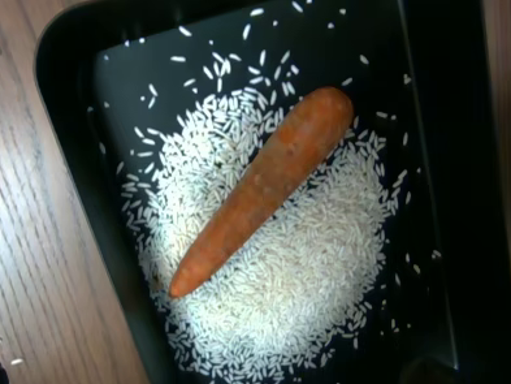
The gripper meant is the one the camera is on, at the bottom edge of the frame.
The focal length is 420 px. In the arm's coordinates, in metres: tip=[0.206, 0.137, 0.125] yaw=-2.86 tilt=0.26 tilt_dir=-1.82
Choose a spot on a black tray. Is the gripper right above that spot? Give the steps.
Black tray: pixel (453, 301)
Where the gripper would land: (168, 238)
Gap right in the image ≈ 0.169 m
Gap up in the image ≈ -0.042 m
Image right, in the arm's axes = (cos(yaw), sin(yaw)) = (cos(-2.86), sin(-2.86)) = (-0.961, -0.278)
Image up, in the arm's axes = (-sin(yaw), cos(yaw)) = (0.278, -0.961)
Move = gap right × image right + gap up × image up = 0.169 × (-0.961, -0.278) + (-0.042) × (0.278, -0.961) = (-0.174, -0.007) m
Target = tip + move = (0.206, 0.137) + (-0.174, -0.007) = (0.032, 0.130) m
Distance to move = √((-0.174)² + (-0.007)²) = 0.174 m
Lined up (within 0.02 m)? 0.174 ≥ 0.02, so no
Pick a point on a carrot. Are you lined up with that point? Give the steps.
Carrot: pixel (306, 138)
Where the gripper would land: (168, 238)
Gap right in the image ≈ 0.062 m
Gap up in the image ≈ 0.053 m
Image right, in the arm's axes = (cos(yaw), sin(yaw)) = (cos(-2.86), sin(-2.86)) = (-0.961, -0.278)
Image up, in the arm's axes = (-sin(yaw), cos(yaw)) = (0.278, -0.961)
Move = gap right × image right + gap up × image up = 0.062 × (-0.961, -0.278) + 0.053 × (0.278, -0.961) = (-0.045, -0.068) m
Target = tip + move = (0.206, 0.137) + (-0.045, -0.068) = (0.161, 0.069) m
Distance to move = √((-0.045)² + (-0.068)²) = 0.082 m
Lined up (within 0.02 m)? 0.082 ≥ 0.02, so no
